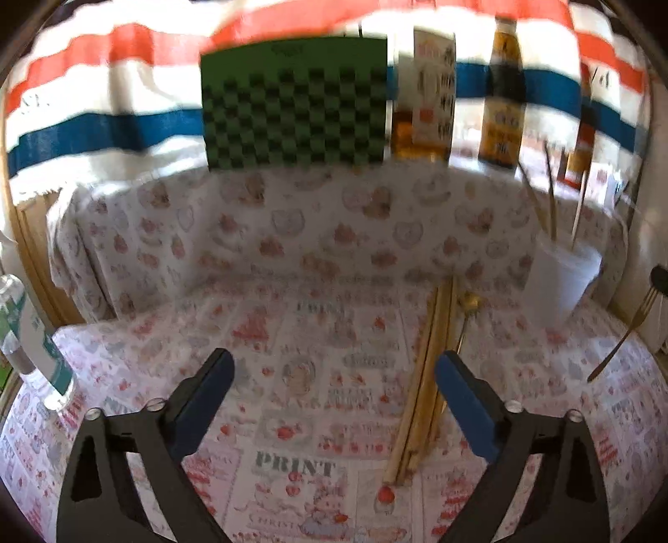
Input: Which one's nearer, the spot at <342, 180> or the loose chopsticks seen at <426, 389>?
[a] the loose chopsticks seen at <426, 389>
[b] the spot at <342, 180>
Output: a
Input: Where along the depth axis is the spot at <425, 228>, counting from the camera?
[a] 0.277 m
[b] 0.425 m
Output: a
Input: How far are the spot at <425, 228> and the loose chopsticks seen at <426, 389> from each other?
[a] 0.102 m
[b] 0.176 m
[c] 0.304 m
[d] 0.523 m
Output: b
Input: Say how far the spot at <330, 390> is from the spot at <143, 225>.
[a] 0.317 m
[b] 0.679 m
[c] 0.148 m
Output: a
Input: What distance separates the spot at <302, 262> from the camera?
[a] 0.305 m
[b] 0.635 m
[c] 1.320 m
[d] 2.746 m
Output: a
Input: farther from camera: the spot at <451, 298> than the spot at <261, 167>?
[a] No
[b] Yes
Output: b
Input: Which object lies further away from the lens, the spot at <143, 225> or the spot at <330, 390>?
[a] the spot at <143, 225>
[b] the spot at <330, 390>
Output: a
